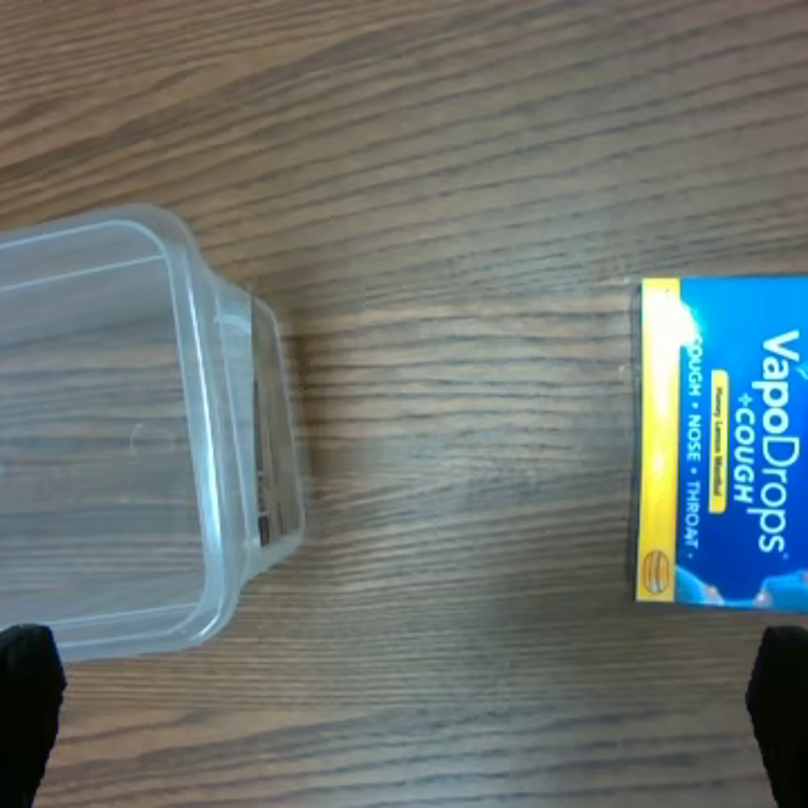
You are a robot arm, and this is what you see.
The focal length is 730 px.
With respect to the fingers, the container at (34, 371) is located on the left.
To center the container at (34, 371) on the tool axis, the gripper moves 0.17 metres left and 0.06 metres down.
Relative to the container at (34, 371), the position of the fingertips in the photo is lower.
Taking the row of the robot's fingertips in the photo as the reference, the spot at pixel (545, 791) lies below it.
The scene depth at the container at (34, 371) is 0.34 metres.
